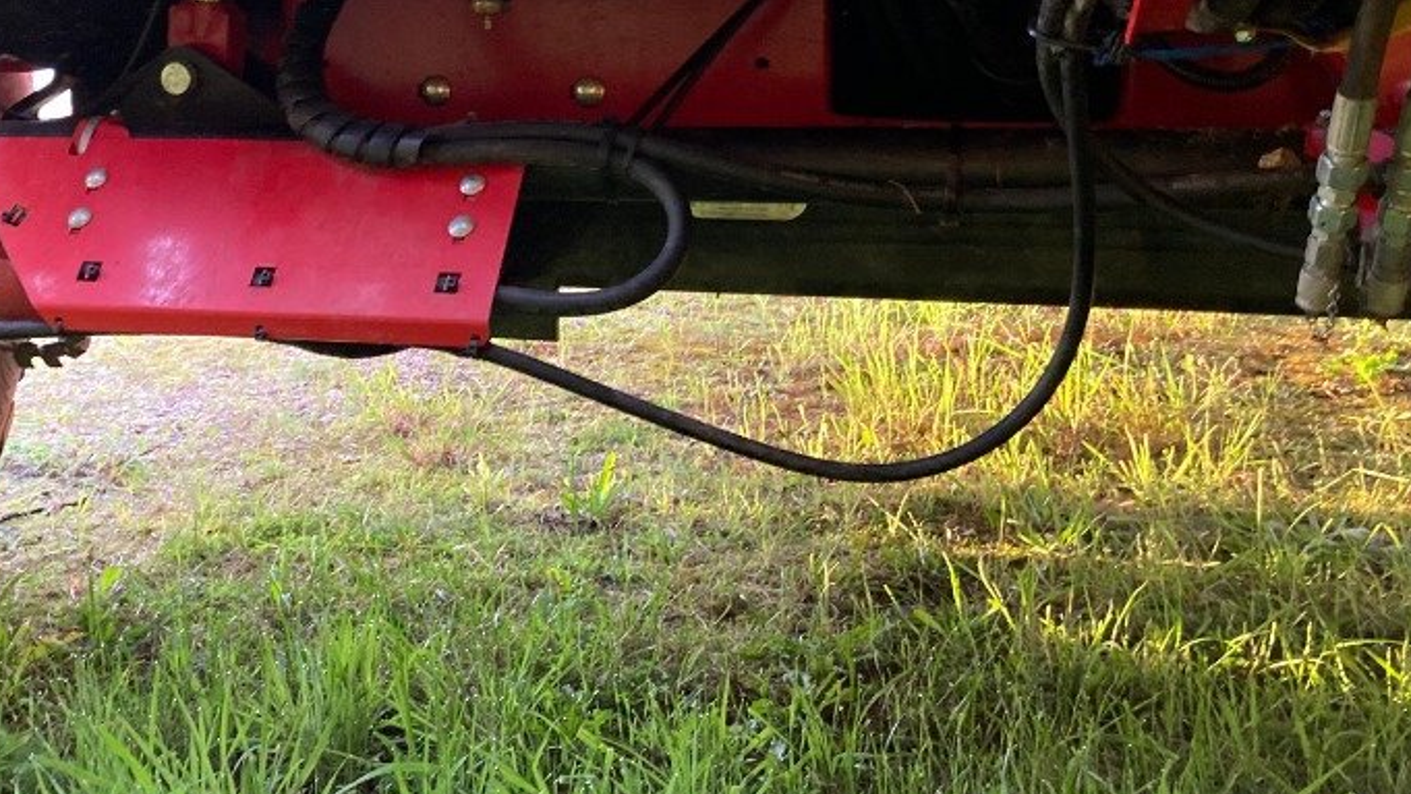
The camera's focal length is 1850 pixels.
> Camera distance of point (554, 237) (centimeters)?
212.2 centimeters.
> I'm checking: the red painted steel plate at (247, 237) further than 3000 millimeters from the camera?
Nope.
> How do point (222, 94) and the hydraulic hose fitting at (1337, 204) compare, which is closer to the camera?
The hydraulic hose fitting at (1337, 204).
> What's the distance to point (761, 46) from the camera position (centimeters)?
194.5 centimeters.
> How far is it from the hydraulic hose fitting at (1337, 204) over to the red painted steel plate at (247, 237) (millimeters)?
1057 millimeters.
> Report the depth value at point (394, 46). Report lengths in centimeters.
206.1 centimeters.
